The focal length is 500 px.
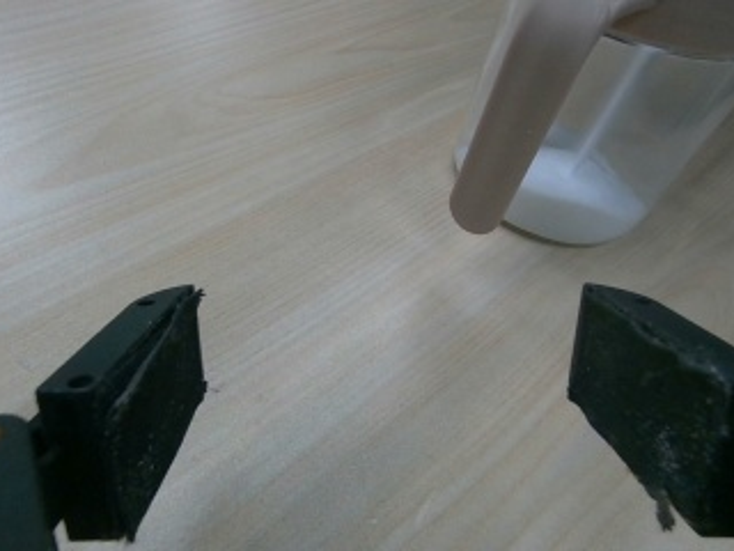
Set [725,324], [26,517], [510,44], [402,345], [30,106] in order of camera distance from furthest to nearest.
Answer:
[30,106] → [725,324] → [402,345] → [510,44] → [26,517]

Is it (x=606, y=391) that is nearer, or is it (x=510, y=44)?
(x=606, y=391)

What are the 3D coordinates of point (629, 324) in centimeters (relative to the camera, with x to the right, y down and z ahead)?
(4.2, 0.8, 8.1)

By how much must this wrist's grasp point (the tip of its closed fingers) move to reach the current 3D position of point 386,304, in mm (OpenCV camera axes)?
(1, 2, 49)

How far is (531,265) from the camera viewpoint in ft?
0.598

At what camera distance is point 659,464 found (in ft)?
0.246

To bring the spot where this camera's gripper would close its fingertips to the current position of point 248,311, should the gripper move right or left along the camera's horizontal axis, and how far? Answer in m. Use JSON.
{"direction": "left", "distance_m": 0.042}

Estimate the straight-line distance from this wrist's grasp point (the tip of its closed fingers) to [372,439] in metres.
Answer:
0.042

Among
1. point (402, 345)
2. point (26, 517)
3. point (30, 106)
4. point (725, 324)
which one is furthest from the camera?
point (30, 106)

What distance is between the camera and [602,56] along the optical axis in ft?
0.453

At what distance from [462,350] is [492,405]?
0.75 inches

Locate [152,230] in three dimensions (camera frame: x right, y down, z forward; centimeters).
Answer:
(-7.3, -1.5, 16.8)

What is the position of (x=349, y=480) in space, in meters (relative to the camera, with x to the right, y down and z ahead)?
(-0.004, 0.052, 0.126)

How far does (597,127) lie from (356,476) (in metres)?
0.124

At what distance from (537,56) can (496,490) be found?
10.8cm

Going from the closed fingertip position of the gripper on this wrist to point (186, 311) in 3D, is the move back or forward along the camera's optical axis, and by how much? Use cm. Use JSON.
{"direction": "back", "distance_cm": 2.4}

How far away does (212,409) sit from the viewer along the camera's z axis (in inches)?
5.23

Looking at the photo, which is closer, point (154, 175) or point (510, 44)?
point (510, 44)

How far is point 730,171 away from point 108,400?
0.904 feet

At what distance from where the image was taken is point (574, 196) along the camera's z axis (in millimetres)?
173

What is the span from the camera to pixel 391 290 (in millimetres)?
166

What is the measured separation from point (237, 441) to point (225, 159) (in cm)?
11.3

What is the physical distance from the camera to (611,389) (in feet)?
0.279

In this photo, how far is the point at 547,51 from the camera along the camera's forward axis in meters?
0.116

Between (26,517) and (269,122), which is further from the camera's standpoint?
(269,122)

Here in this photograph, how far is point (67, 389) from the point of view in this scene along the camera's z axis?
6.0 cm

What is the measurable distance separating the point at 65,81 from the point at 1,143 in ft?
0.151
